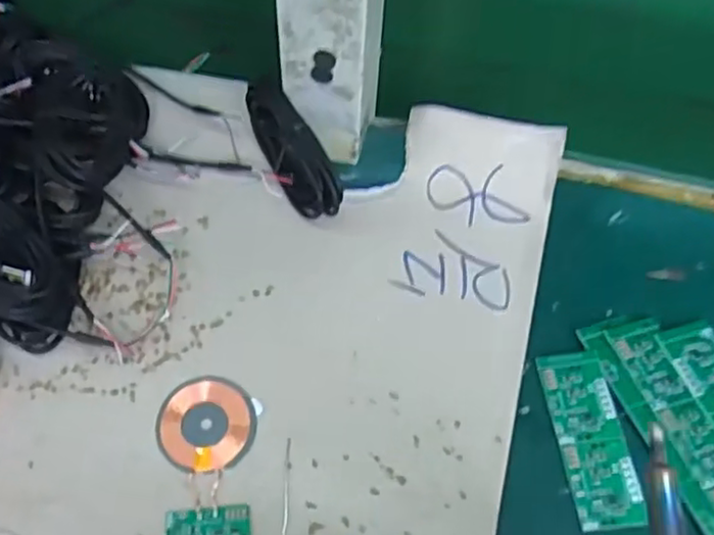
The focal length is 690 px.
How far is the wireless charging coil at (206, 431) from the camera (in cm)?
29.1
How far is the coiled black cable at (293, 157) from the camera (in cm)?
33.3
